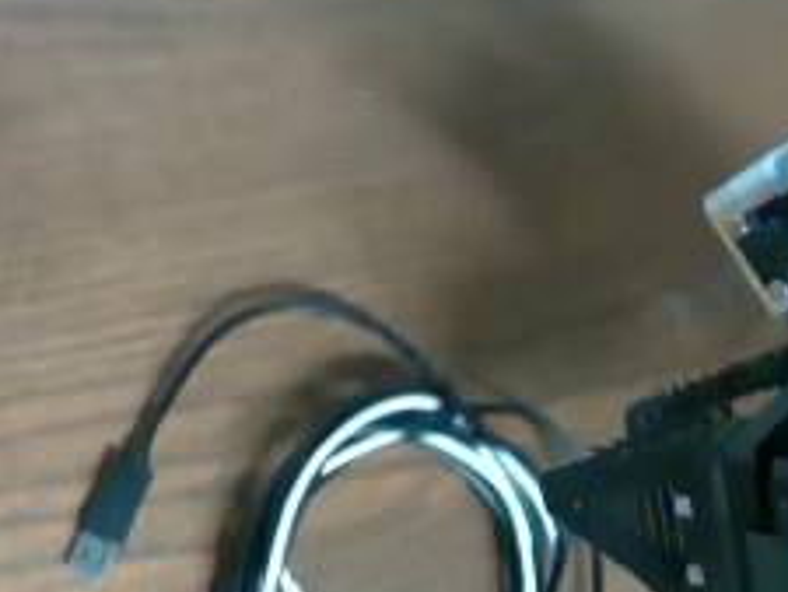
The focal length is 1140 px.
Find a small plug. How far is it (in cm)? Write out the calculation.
Location: (124, 471)
Opposite edges: (81, 577), (137, 449)
Size in pixels = sqrt((137 - 81)^2 + (577 - 449)^2) = 140 px
Actual size ≈ 4.5 cm
Distance = focal length * actual size / size in pixels = 1140 * 4.5 / 140 = 36.6 cm
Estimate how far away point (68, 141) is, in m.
0.399
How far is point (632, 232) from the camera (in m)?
0.492
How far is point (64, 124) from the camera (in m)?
0.400
